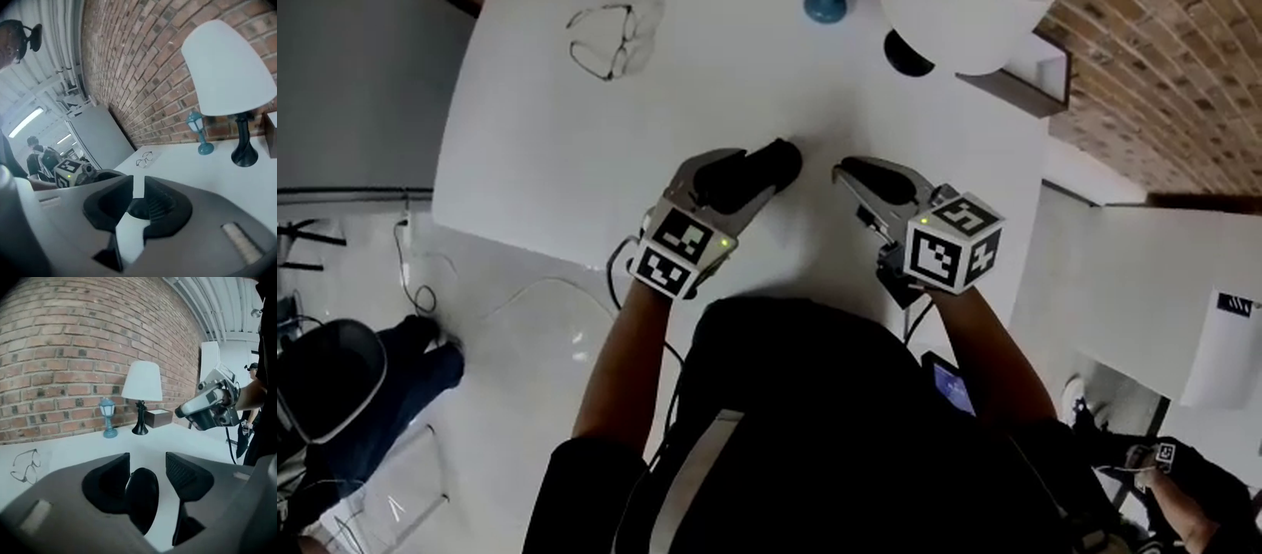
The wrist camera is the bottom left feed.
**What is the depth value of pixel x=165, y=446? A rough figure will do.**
35 centimetres.

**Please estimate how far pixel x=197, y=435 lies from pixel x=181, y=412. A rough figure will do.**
42 centimetres.

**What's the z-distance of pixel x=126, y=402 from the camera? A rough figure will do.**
50 centimetres.

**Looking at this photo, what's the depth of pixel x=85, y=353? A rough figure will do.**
29 centimetres.

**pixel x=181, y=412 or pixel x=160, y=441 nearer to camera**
Pixel x=181, y=412.

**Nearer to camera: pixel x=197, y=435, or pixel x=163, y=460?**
Pixel x=163, y=460.

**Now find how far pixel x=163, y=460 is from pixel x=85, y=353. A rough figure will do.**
57 centimetres.

